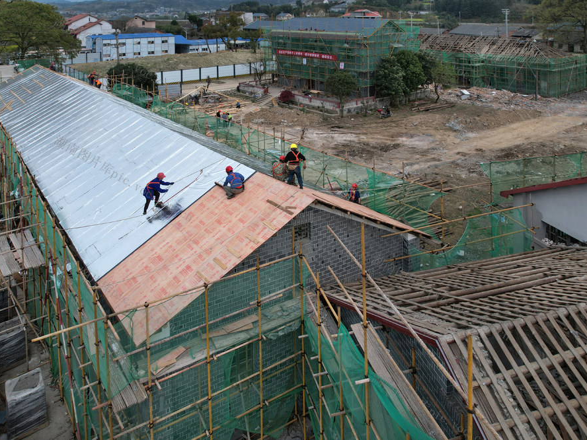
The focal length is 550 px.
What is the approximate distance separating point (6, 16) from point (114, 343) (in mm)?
53966

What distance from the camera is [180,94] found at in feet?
166

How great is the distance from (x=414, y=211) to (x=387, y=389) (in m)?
12.8

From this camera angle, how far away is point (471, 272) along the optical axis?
13538 mm

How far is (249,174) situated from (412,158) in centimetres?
2310

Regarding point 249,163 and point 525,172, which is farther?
point 525,172

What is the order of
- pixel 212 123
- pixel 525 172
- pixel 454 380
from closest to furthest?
pixel 454 380 → pixel 525 172 → pixel 212 123

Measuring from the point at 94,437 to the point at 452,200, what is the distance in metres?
20.9

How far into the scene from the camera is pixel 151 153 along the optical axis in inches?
735

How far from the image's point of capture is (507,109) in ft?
155

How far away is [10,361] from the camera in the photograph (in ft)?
51.8

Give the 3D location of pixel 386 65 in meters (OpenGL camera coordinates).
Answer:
(8.32, 13.89, -49.00)

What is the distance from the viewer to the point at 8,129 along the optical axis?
2722 cm

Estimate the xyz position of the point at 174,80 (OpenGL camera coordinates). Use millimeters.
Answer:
(-13598, 15943, -62456)

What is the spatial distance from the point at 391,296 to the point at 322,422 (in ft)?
10.3

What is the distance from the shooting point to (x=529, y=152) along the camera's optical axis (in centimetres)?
3604

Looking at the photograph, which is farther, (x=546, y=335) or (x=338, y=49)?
(x=338, y=49)

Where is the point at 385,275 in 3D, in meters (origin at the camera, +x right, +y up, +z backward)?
(2.49, -1.52, -14.86)

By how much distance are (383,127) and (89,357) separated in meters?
36.1

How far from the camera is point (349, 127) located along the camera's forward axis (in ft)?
146

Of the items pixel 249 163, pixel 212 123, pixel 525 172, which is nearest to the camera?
pixel 249 163

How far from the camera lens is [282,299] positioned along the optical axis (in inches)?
501

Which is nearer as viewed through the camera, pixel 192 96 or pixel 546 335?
pixel 546 335
